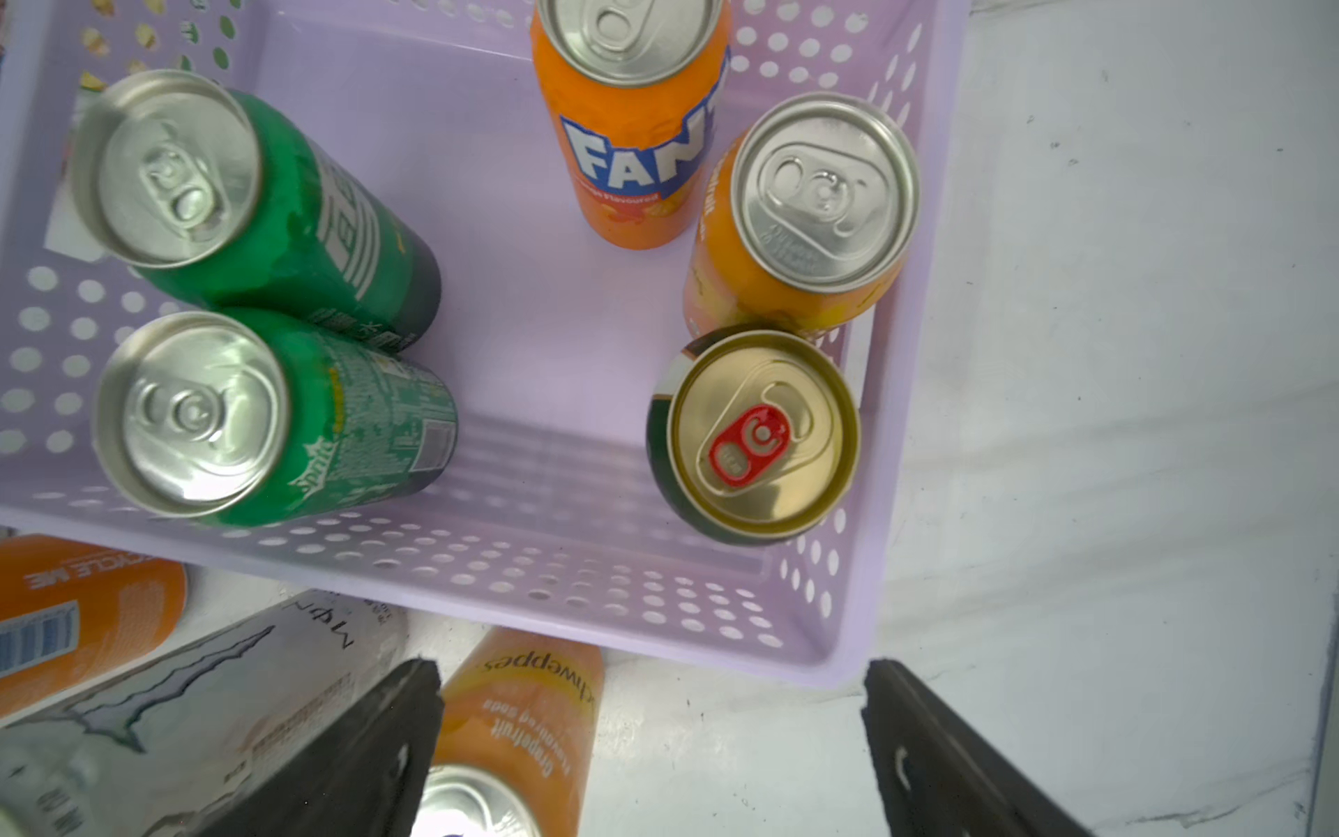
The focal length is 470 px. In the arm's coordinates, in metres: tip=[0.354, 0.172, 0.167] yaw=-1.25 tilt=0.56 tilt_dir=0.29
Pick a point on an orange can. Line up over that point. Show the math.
Orange can: pixel (630, 62)
Where the gripper would land: (649, 552)
Gap right in the image ≈ -0.008 m
Gap up in the image ≈ 0.151 m
Image right, in the arm's axes = (cos(yaw), sin(yaw)) = (cos(-1.25), sin(-1.25)) = (0.315, -0.949)
Image up, in the arm's axes = (-sin(yaw), cos(yaw)) = (0.949, 0.315)
Move = gap right · image right + gap up · image up = -0.008 · (0.315, -0.949) + 0.151 · (0.949, 0.315) = (0.141, 0.055) m
Target = tip + move = (0.354, 0.172) + (0.141, 0.055) = (0.495, 0.227) m
Distance to move = √(0.141² + 0.055²) = 0.151 m
Lined up before moving (within 0.02 m)? 0.151 ≥ 0.02, so no
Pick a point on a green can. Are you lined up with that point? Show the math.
Green can: pixel (258, 423)
Where the gripper would land: (649, 552)
Gap right in the image ≈ -0.111 m
Gap up in the image ≈ 0.052 m
Image right, in the arm's axes = (cos(yaw), sin(yaw)) = (cos(-1.25), sin(-1.25)) = (0.315, -0.949)
Image up, in the arm's axes = (-sin(yaw), cos(yaw)) = (0.949, 0.315)
Move = gap right · image right + gap up · image up = -0.111 · (0.315, -0.949) + 0.052 · (0.949, 0.315) = (0.014, 0.122) m
Target = tip + move = (0.354, 0.172) + (0.014, 0.122) = (0.368, 0.294) m
Distance to move = √(0.014² + 0.122²) = 0.123 m
Lined up (within 0.02 m)? 0.123 ≥ 0.02, so no
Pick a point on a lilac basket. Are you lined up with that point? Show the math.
Lilac basket: pixel (546, 542)
Where the gripper would land: (649, 552)
Gap right in the image ≈ -0.053 m
Gap up in the image ≈ 0.005 m
Image right, in the arm's axes = (cos(yaw), sin(yaw)) = (cos(-1.25), sin(-1.25)) = (0.315, -0.949)
Image up, in the arm's axes = (-sin(yaw), cos(yaw)) = (0.949, 0.315)
Move = gap right · image right + gap up · image up = -0.053 · (0.315, -0.949) + 0.005 · (0.949, 0.315) = (-0.012, 0.052) m
Target = tip + move = (0.354, 0.172) + (-0.012, 0.052) = (0.342, 0.224) m
Distance to move = √((-0.012)² + 0.052²) = 0.053 m
Lined up (within 0.02 m)? 0.053 ≥ 0.02, so no
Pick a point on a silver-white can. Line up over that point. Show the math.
Silver-white can: pixel (160, 745)
Where the gripper would land: (649, 552)
Gap right in the image ≈ -0.132 m
Gap up in the image ≈ -0.030 m
Image right, in the arm's axes = (cos(yaw), sin(yaw)) = (cos(-1.25), sin(-1.25)) = (0.315, -0.949)
Image up, in the arm's axes = (-sin(yaw), cos(yaw)) = (0.949, 0.315)
Move = gap right · image right + gap up · image up = -0.132 · (0.315, -0.949) + (-0.030) · (0.949, 0.315) = (-0.070, 0.116) m
Target = tip + move = (0.354, 0.172) + (-0.070, 0.116) = (0.284, 0.288) m
Distance to move = √((-0.070)² + 0.116²) = 0.135 m
Lined up before moving (within 0.02 m)? 0.135 ≥ 0.02, so no
